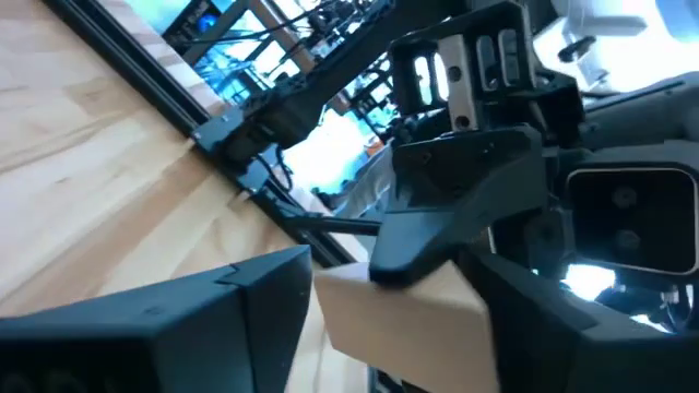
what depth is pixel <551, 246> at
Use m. 0.149 m
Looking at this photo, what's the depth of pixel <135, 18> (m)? 0.596 m
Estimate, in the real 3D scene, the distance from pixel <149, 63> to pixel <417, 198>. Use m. 0.545 m
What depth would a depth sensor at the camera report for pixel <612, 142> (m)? 0.187 m
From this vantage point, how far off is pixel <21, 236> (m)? 0.271 m
